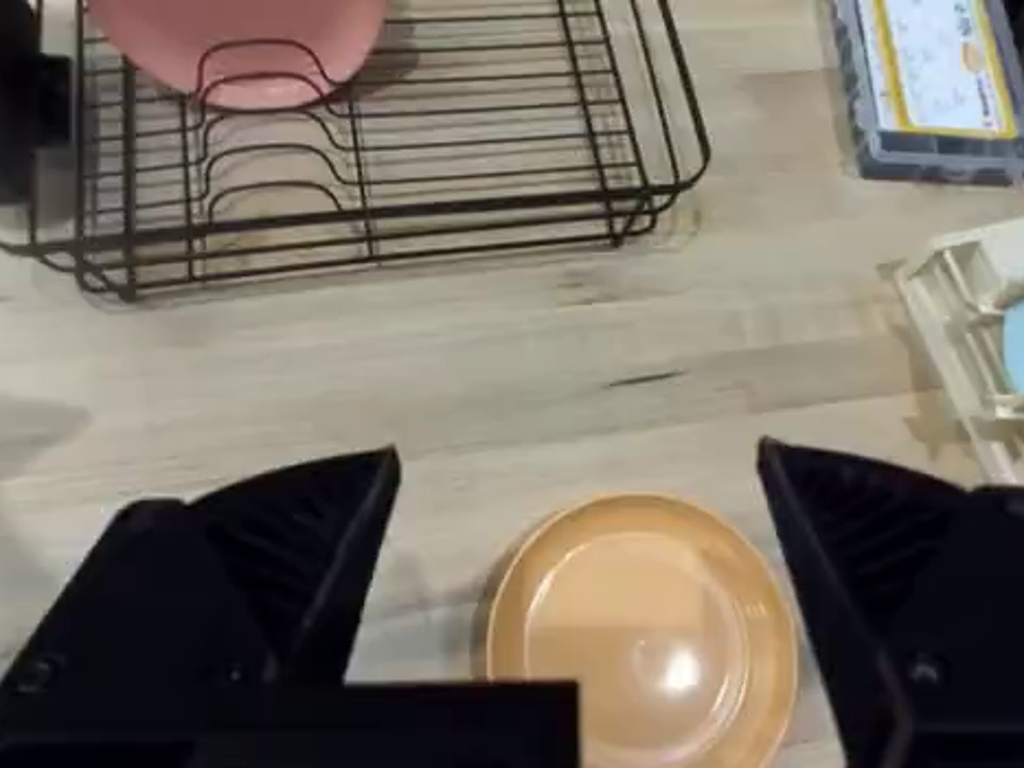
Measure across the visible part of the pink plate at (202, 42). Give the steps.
Physical size: about 15.0 cm
Opposite edges: (126, 54), (367, 54)
Size in the image = 367 - 126 = 241 px
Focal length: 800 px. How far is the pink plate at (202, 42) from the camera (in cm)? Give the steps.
Depth = focal length * physical size / size in the image = 800 * 15.0 / 241 = 49.8 cm
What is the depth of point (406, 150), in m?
0.566
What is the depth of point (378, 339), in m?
0.516
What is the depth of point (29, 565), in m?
0.444
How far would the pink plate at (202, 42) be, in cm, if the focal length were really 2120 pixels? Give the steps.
Depth = focal length * physical size / size in the image = 2120 * 15.0 / 241 = 132.0 cm
